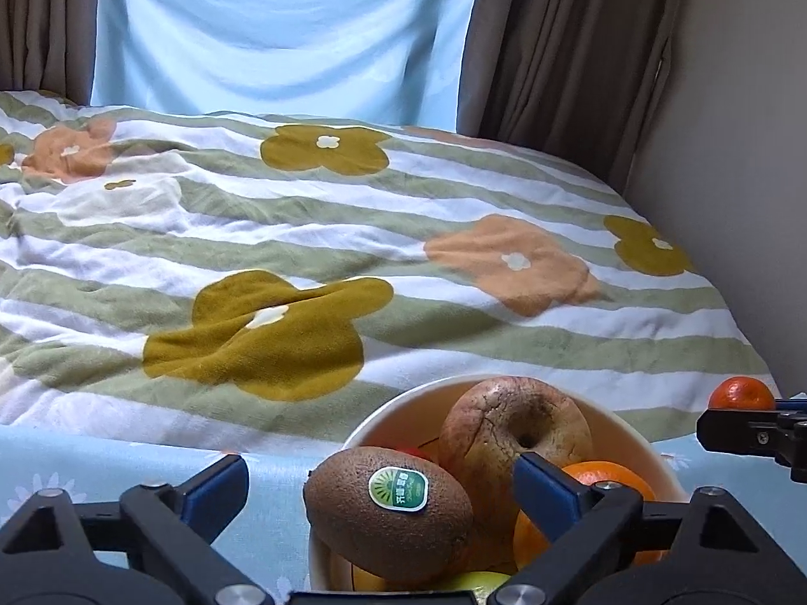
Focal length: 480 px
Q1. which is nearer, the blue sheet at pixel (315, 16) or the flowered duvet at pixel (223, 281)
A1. The flowered duvet.

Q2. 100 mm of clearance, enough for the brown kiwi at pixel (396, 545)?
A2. Yes.

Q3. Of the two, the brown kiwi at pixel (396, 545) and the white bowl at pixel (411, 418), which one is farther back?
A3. The white bowl.

